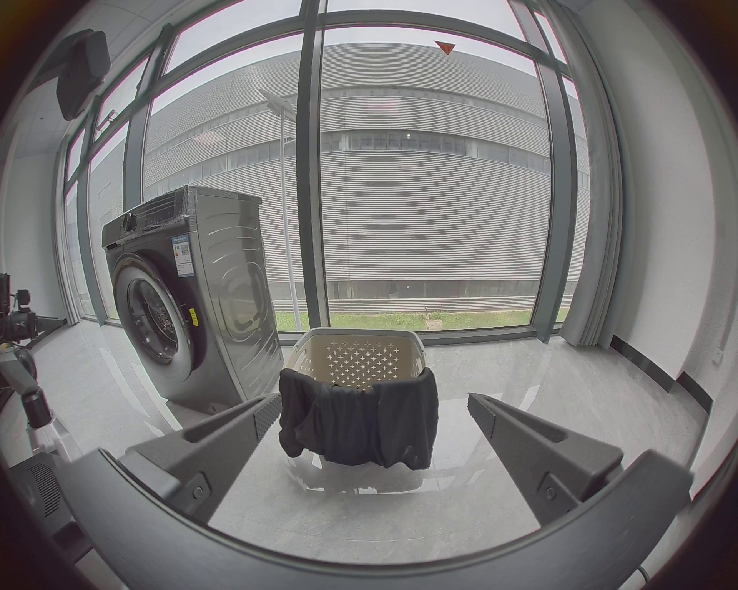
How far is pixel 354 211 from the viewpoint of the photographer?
987mm

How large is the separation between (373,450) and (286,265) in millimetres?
972

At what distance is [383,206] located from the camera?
3.205 feet

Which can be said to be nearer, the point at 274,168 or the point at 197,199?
the point at 197,199

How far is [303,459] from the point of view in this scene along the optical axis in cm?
51.9

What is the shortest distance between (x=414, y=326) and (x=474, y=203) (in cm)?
79.3

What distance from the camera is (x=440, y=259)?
3.505 ft

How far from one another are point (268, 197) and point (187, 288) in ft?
2.371

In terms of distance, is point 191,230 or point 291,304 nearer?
point 191,230

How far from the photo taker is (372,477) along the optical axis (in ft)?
1.551

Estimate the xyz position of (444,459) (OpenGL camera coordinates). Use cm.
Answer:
(24.1, -53.7, -51.0)

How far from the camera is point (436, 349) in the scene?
44.18 inches

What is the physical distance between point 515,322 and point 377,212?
117.6 centimetres

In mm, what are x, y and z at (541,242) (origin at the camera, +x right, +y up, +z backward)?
(1109, 337, -1020)

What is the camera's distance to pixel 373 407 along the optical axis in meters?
0.430

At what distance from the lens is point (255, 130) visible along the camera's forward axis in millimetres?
811

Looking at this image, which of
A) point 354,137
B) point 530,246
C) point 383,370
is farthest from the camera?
point 530,246

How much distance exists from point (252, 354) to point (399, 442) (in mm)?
586

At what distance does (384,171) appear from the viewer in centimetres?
91.7

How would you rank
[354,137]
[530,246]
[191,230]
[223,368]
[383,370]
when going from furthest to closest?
[530,246] > [354,137] > [383,370] > [223,368] > [191,230]

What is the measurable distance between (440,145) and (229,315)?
1.205m

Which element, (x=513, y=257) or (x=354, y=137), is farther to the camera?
(x=513, y=257)

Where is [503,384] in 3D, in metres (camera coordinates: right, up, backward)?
(0.640, -0.432, -0.799)
